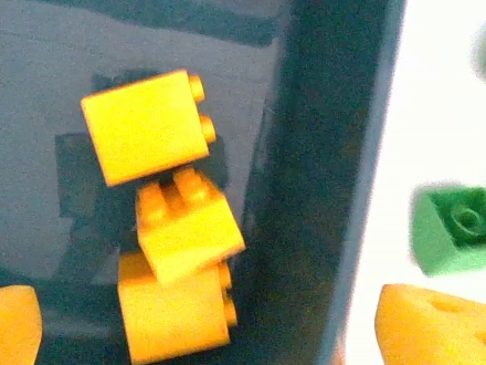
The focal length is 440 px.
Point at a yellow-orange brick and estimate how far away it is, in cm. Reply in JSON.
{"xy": [186, 316], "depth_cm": 16.4}
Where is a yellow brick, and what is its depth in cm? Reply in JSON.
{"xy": [147, 126], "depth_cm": 15.2}
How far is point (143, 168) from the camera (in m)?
0.154
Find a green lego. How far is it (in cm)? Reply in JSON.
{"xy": [458, 231], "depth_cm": 19.7}
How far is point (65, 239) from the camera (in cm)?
18.7
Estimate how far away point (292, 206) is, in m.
0.175
